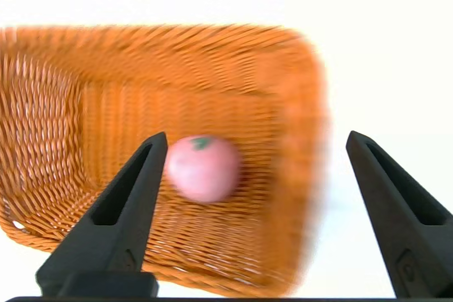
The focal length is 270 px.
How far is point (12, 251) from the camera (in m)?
0.397
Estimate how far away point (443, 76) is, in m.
0.230
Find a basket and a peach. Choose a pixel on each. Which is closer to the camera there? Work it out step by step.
Basket: pixel (46, 138), depth ≈ 28.8 cm
Peach: pixel (202, 168), depth ≈ 23.3 cm
Comparison: 23.3 < 28.8
Answer: peach
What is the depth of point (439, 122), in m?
0.234
